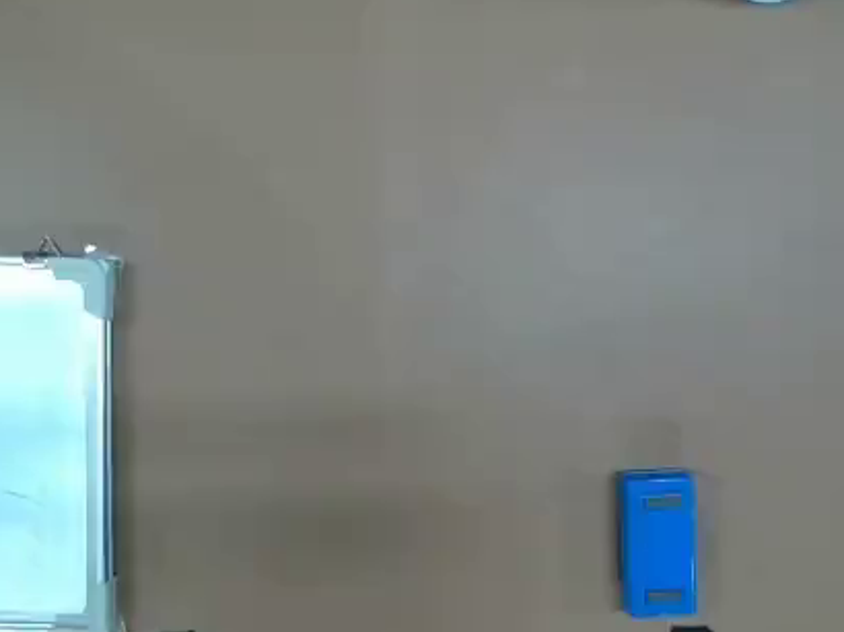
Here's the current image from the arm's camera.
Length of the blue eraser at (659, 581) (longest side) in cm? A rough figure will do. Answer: 11 centimetres
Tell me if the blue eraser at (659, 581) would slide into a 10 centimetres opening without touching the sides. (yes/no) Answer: yes
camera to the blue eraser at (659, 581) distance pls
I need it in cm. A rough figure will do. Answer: 60 centimetres
